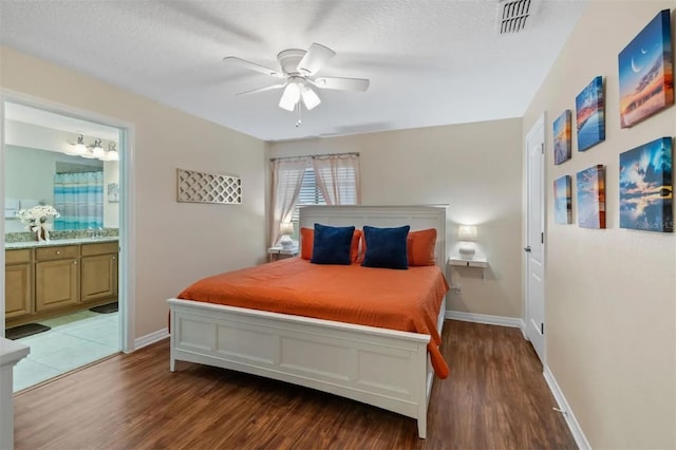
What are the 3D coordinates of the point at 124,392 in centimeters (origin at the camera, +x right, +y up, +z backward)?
(-156, -122, -227)

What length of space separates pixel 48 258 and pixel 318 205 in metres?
3.39

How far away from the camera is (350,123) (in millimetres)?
3926

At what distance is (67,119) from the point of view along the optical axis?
140 inches

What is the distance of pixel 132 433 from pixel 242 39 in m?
2.54

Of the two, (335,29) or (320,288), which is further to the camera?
(320,288)

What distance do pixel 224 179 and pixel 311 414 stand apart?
3.07 m

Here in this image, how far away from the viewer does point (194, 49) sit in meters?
2.18

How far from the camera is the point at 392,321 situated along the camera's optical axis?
6.28ft

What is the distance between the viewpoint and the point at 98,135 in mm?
4438

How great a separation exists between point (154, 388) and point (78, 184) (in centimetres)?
389

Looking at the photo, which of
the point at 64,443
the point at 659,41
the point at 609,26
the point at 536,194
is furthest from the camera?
the point at 536,194

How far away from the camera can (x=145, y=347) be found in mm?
3057

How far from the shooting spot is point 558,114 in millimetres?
2232

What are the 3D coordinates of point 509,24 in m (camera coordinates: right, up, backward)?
(1.03, 1.20, -1.86)

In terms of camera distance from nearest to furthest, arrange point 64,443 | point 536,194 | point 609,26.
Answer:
point 609,26, point 64,443, point 536,194

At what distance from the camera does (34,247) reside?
3631mm

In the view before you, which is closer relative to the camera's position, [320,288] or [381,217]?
[320,288]

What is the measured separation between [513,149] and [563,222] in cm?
191

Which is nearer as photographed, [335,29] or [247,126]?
[335,29]

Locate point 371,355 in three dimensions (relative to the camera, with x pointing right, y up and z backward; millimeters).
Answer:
(209, -820, -1951)

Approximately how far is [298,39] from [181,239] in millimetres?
2520

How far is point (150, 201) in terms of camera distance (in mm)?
3152
